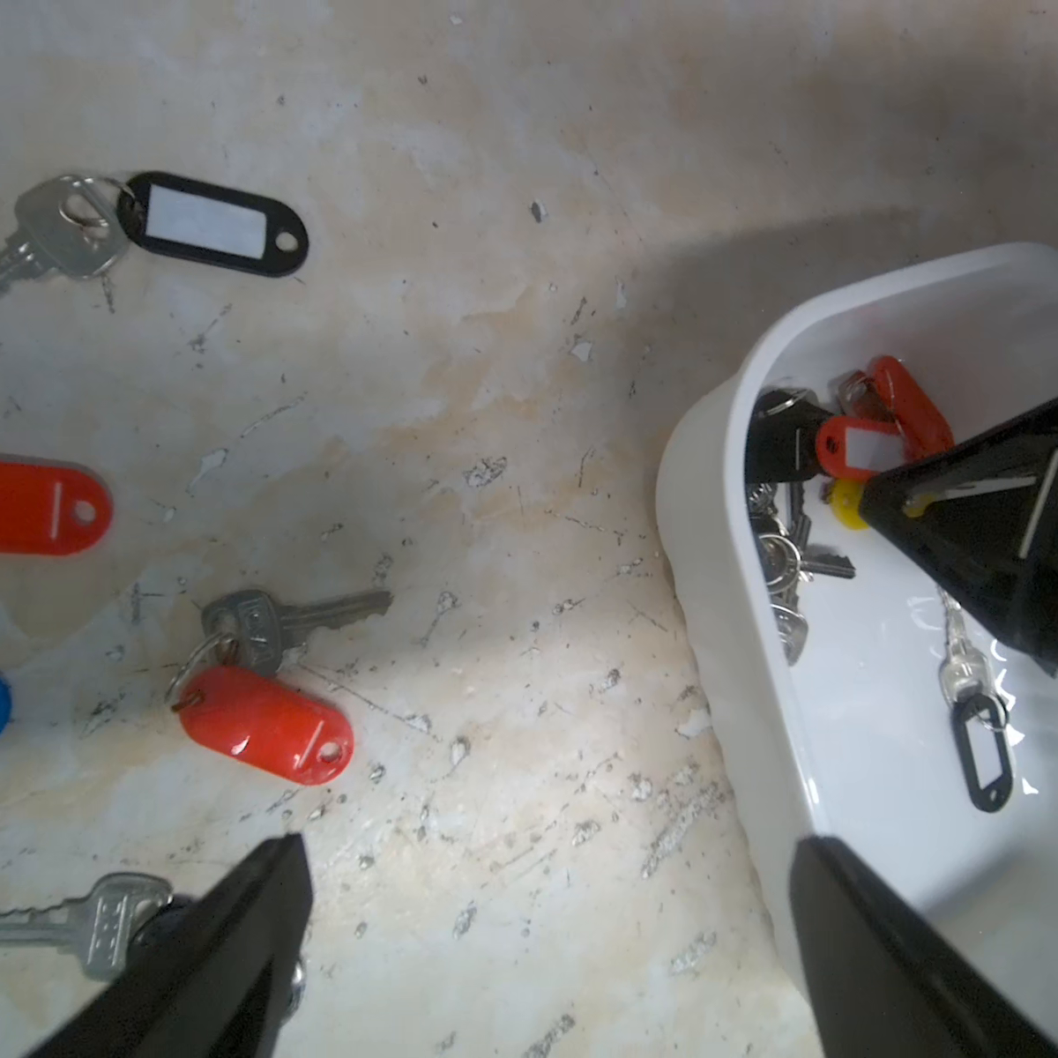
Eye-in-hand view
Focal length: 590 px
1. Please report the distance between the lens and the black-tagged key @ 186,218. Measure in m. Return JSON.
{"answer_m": 0.168}
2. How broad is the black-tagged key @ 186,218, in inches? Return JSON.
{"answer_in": 0.9}
